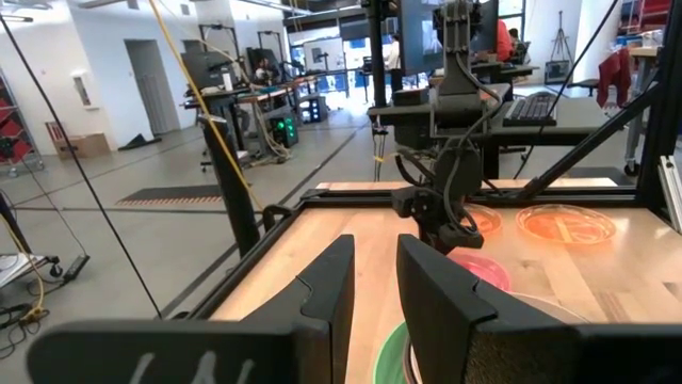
- straight-line distance the spot at pixel column 646, row 296 to the spot at pixel column 190, row 184 (metres): 4.43
- shallower of the spot at pixel column 39, row 227 and the spot at pixel column 615, row 118: spot at pixel column 615, row 118
- real distance the spot at pixel column 648, row 204 to the spot at pixel column 615, row 118 (metres): 0.19
- viewer distance to the spot at pixel column 646, row 296 (metres): 0.46
- range to the spot at pixel column 648, row 204 (metres): 0.68
- closer one (the spot at pixel column 174, row 261, the spot at pixel column 190, row 184): spot at pixel column 174, row 261
- camera range to the spot at pixel column 152, row 100 (metres): 6.64
- distance from the spot at pixel column 152, row 100 to the spot at pixel column 39, row 227 (metres): 3.92
